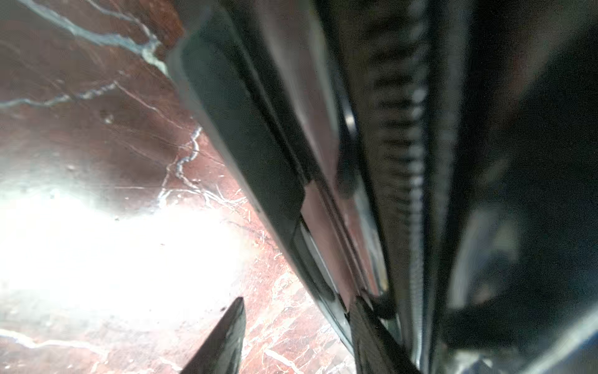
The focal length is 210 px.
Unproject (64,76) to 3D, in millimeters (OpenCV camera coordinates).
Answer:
(-91, -40, 80)

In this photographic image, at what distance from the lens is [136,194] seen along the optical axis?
0.106 meters

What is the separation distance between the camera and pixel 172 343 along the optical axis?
14.5 centimetres

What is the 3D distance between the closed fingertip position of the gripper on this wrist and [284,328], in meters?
0.156

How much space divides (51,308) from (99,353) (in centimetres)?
3.9

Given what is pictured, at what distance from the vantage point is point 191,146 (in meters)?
0.115

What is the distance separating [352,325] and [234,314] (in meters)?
0.050

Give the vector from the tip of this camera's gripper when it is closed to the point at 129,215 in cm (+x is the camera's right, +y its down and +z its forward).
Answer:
(-8.7, -3.6, 1.2)

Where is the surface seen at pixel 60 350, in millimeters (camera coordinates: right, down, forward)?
(-121, 78, 106)

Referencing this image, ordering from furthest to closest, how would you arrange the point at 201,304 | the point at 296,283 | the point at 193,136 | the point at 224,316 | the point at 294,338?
the point at 294,338 > the point at 296,283 > the point at 201,304 > the point at 193,136 > the point at 224,316

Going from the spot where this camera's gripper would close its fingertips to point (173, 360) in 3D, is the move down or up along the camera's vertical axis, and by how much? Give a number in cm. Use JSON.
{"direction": "down", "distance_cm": 6.7}

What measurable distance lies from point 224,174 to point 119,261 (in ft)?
0.224

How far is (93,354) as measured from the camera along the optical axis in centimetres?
11.6

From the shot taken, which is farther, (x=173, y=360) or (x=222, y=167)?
(x=173, y=360)

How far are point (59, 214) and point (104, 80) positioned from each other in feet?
0.190

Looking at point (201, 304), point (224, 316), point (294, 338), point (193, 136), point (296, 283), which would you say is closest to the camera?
point (224, 316)

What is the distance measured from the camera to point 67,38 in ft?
0.257

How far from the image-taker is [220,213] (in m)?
0.138

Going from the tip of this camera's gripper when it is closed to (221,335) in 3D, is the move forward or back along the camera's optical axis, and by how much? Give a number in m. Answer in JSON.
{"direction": "back", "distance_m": 0.025}

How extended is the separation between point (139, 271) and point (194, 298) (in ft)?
0.138

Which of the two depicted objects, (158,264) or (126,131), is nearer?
(126,131)

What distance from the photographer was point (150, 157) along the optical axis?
0.105 metres

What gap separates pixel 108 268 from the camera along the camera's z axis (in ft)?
0.355

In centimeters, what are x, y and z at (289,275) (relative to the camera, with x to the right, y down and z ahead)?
(-0.9, 8.1, 20.2)

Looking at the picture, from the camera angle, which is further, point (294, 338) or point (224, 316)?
point (294, 338)

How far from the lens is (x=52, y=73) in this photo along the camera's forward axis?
0.258 ft

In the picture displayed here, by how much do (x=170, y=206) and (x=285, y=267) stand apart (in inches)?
4.48
